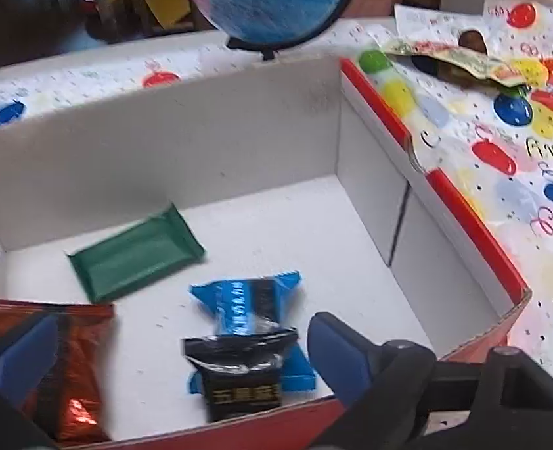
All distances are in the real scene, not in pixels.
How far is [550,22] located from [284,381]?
497mm

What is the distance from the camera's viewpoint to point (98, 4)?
2.14 meters

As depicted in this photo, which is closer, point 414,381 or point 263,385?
point 414,381

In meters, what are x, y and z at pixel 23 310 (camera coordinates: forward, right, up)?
(0.253, -0.144, -0.051)

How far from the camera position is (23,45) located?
2160mm

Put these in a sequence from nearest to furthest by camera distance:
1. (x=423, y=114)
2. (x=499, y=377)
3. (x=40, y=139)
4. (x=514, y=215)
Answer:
(x=499, y=377) < (x=40, y=139) < (x=514, y=215) < (x=423, y=114)

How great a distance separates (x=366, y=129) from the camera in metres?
0.31

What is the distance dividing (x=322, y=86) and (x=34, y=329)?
0.893 feet

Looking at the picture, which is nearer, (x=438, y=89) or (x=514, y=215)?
(x=514, y=215)

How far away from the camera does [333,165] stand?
15.22 inches

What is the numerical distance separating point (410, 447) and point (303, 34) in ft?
1.24

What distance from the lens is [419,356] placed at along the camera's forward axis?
0.302 ft

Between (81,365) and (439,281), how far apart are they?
0.20 meters

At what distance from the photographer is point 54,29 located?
7.434 ft

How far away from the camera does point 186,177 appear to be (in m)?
0.35

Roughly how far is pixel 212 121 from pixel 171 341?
14.7 centimetres

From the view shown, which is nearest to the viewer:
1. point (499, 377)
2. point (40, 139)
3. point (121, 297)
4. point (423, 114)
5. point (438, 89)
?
point (499, 377)

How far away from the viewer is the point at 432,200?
0.824 feet

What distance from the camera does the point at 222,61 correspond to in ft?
1.72

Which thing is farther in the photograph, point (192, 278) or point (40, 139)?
point (192, 278)

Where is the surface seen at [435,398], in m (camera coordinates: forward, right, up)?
(0.088, 0.032, -0.033)

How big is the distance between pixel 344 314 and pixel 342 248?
0.05m

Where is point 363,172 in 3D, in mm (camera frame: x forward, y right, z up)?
(337, 61, 36)
